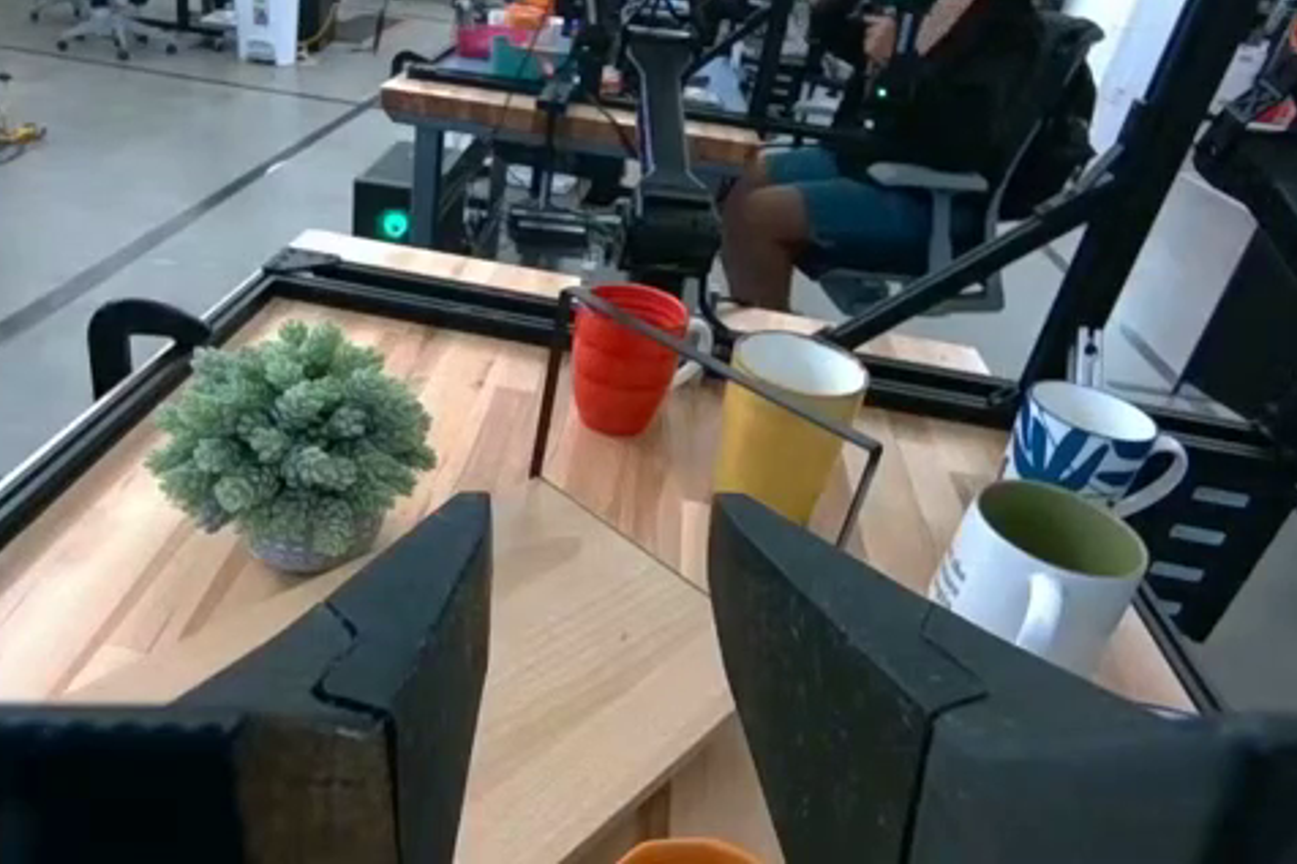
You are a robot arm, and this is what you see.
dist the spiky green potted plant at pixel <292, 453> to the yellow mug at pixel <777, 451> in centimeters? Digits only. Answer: 32.4
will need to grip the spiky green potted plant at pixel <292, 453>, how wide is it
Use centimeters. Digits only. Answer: 14.2
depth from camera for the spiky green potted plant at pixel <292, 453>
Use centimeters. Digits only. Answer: 46.5
